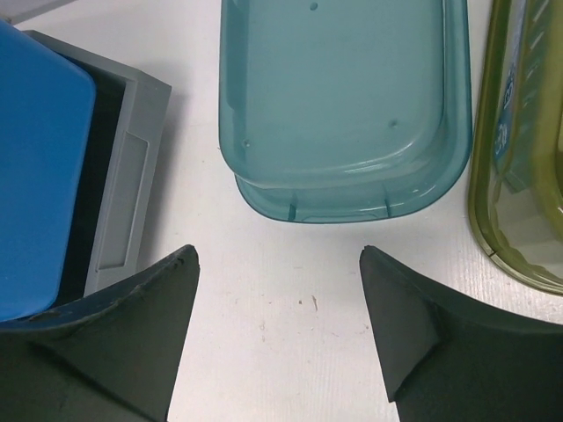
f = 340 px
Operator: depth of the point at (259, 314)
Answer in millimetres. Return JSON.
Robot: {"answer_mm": 381}
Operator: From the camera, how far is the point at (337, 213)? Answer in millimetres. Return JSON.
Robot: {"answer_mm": 356}
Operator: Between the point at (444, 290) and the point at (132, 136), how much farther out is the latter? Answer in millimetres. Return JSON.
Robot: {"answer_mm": 285}
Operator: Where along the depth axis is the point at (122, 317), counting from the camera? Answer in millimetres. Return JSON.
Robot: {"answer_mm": 80}
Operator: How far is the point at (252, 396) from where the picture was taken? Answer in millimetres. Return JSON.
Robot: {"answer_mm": 373}
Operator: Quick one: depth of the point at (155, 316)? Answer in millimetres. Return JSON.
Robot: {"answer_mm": 100}
